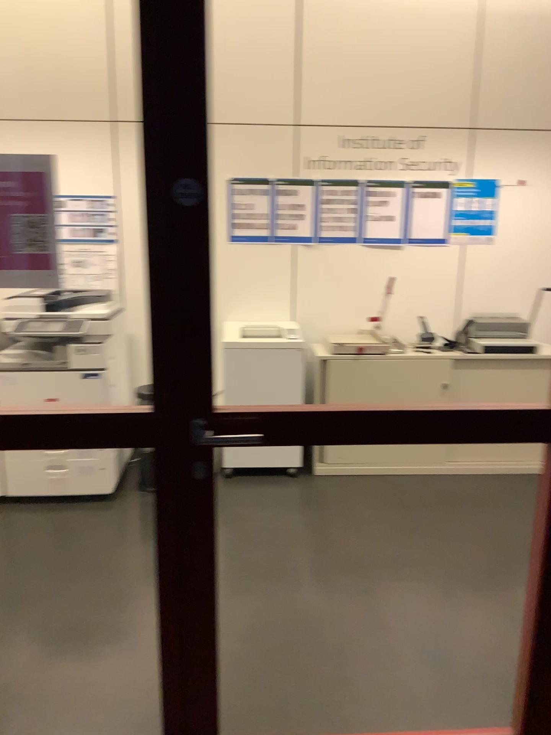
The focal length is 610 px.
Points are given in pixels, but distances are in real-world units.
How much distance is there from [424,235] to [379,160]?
577mm

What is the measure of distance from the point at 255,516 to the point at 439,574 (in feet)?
3.39

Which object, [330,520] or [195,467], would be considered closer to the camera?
[195,467]

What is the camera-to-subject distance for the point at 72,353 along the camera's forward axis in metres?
3.34

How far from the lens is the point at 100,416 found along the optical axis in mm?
1488

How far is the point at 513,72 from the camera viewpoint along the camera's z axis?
387 centimetres

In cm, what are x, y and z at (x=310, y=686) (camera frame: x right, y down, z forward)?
(12, 112, 209)

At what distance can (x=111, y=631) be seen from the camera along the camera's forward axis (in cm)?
233

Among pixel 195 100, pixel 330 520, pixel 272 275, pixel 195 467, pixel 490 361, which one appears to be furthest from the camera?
pixel 272 275

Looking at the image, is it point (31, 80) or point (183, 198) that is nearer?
point (183, 198)

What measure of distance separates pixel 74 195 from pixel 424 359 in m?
2.38

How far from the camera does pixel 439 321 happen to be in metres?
4.20

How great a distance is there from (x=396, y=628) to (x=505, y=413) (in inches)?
48.9

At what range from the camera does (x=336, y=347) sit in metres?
3.88

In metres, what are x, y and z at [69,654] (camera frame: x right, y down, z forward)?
(-0.75, 1.07, 2.21)

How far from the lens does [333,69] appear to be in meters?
3.80

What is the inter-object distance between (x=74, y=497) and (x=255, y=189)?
85.7 inches

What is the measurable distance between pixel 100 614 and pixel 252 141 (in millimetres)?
2849

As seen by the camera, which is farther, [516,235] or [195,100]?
[516,235]

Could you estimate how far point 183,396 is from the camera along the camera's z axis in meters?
1.46

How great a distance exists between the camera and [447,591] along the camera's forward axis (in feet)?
8.55

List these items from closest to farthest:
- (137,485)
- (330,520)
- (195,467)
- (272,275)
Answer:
(195,467)
(330,520)
(137,485)
(272,275)

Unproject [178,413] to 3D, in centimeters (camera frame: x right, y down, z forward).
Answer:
(-23, 13, 147)
